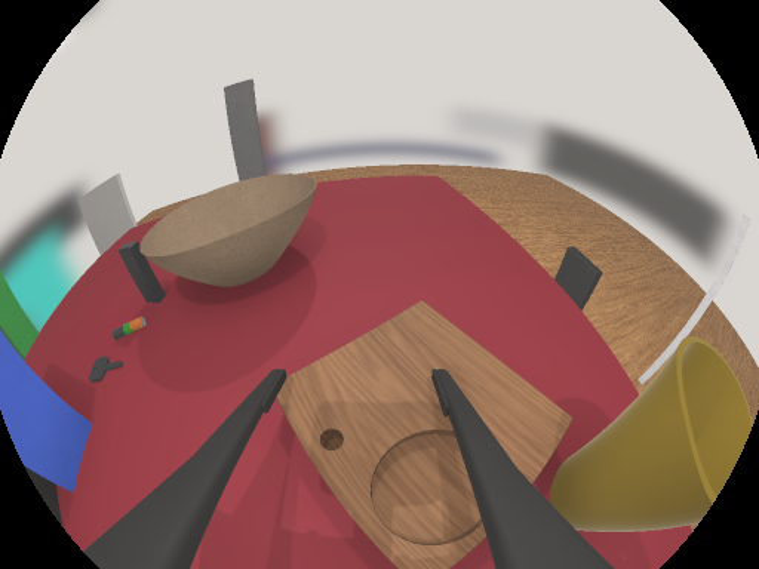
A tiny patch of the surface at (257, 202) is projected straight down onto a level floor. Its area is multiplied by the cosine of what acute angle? About 54°
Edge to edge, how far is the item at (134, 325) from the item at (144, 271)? About 27 mm
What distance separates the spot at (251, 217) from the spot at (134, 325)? About 184 mm
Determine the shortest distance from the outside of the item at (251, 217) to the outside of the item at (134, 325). About 58 mm
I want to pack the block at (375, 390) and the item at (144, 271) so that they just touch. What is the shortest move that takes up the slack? About 191 mm
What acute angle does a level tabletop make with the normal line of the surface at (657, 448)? About 7°
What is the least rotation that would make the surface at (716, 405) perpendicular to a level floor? About 7°
